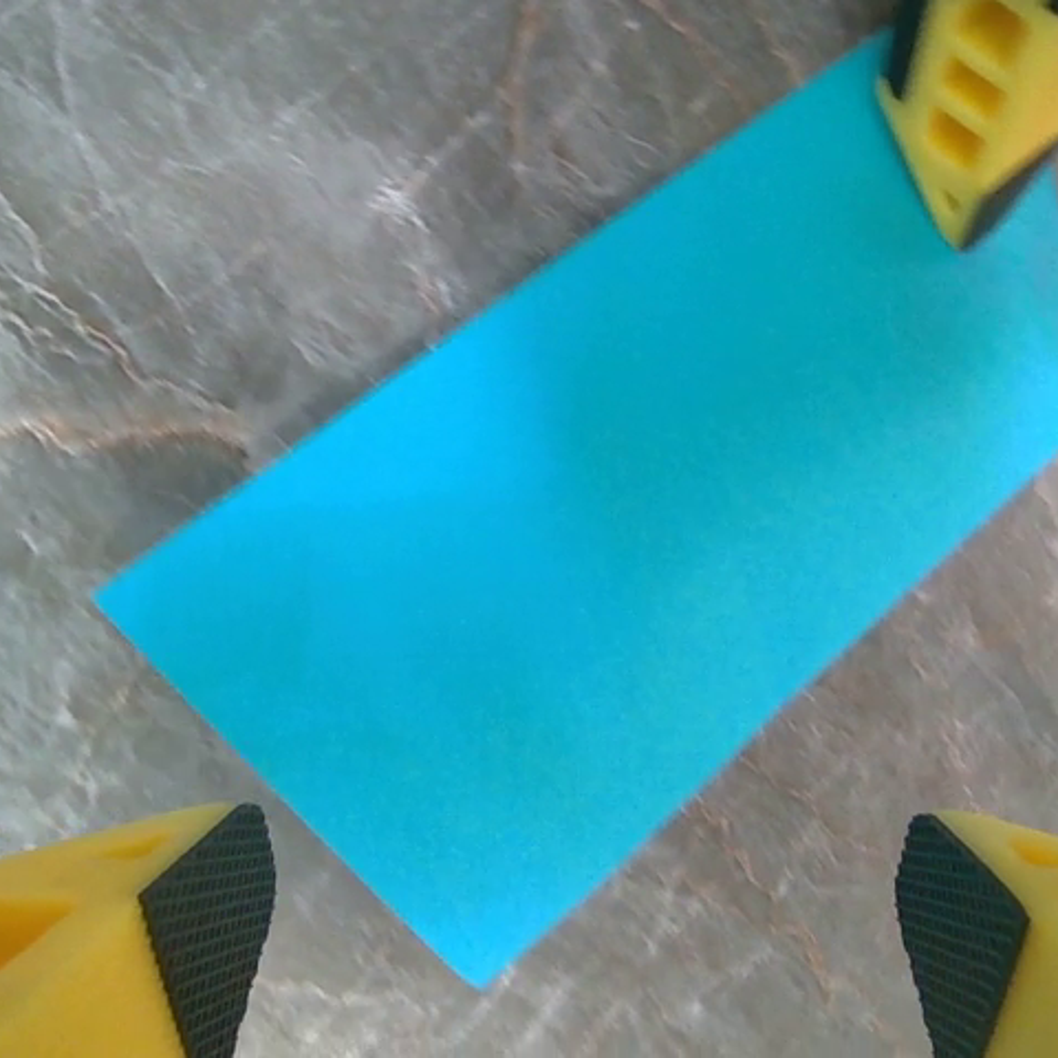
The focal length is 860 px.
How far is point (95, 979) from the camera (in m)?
0.06
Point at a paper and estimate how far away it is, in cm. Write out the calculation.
Location: (514, 605)
Edge pixels: (285, 799), (917, 204)
Size in pixels = √((917 - 285)² + (799 - 204)²) = 868 px
Physical size ≈ 15.1 cm
Distance = focal length · physical size / size in pixels = 860 · 15.1 / 868 = 15.0 cm
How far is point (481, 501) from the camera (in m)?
0.13
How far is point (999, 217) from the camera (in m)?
0.17
